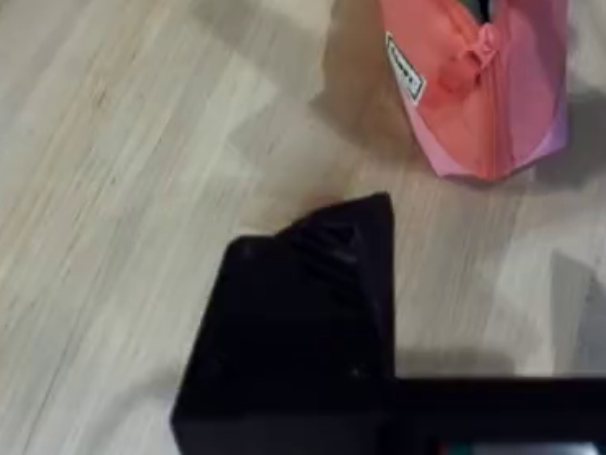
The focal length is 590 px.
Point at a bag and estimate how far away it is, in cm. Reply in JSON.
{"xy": [481, 69], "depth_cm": 25.6}
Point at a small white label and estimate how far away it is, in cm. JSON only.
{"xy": [412, 80], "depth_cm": 30.4}
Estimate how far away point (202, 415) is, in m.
0.095
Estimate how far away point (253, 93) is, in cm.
33.7
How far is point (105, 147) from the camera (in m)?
0.319
